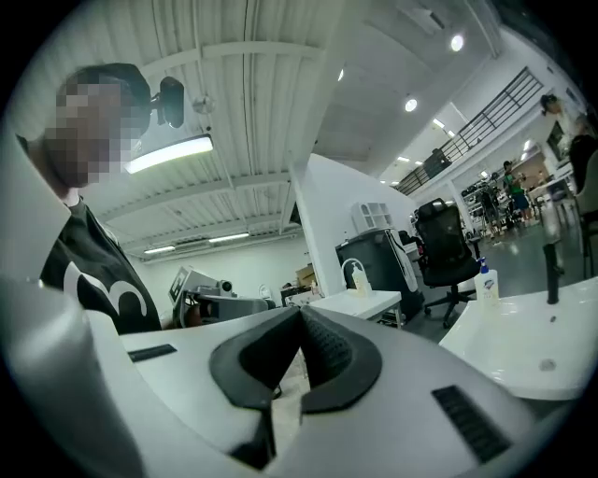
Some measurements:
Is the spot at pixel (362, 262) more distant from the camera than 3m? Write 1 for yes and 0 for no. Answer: 0
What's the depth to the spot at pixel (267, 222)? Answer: ~4.05m
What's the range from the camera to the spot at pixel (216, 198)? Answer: ~2.63m
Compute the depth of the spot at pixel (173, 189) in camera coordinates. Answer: ~1.91m
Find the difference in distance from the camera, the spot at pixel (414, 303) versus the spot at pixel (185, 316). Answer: ~1.06m
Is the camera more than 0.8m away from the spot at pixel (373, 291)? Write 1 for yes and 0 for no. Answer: 1
